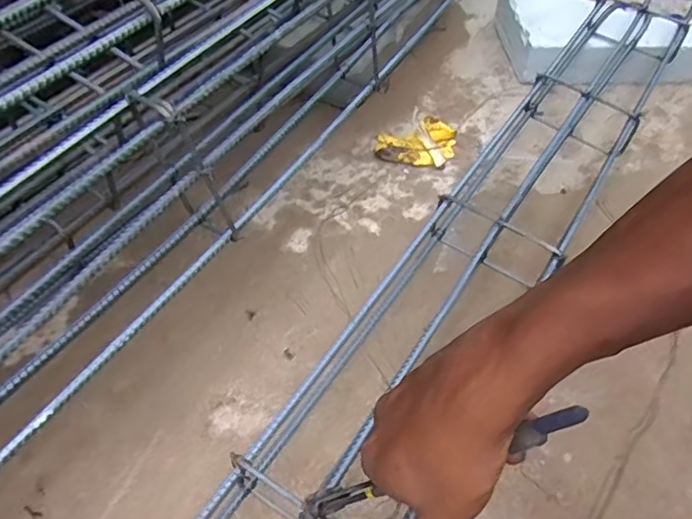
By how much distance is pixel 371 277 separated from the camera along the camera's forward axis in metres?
0.74

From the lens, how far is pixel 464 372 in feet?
0.80

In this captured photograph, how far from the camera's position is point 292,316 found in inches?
27.62

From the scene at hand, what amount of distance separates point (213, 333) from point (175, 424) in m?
0.11

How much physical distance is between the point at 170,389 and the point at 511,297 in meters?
0.40

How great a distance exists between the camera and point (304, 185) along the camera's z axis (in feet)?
2.76

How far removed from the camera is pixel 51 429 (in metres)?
0.61

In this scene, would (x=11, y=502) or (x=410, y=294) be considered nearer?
(x=11, y=502)

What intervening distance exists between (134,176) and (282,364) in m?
0.25

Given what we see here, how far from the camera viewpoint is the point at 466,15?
46.75 inches

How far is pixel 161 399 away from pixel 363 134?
1.649ft

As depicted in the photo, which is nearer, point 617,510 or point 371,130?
point 617,510

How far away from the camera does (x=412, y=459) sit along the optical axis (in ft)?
0.86

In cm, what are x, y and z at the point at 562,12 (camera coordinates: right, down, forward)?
(38.8, -44.3, 101.9)

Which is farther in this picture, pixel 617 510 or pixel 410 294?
pixel 410 294

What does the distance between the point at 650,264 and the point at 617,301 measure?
0.02 metres

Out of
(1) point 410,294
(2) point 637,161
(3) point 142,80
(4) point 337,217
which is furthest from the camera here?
(2) point 637,161

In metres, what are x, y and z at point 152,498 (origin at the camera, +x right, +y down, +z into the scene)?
(-0.183, 0.227, 0.565)

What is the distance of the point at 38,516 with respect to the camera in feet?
1.82

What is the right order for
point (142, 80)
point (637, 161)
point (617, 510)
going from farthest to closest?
point (637, 161) > point (617, 510) > point (142, 80)

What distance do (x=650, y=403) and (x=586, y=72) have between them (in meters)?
0.60

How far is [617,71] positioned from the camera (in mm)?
989

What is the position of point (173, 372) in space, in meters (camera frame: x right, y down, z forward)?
(-0.188, 0.124, 0.652)
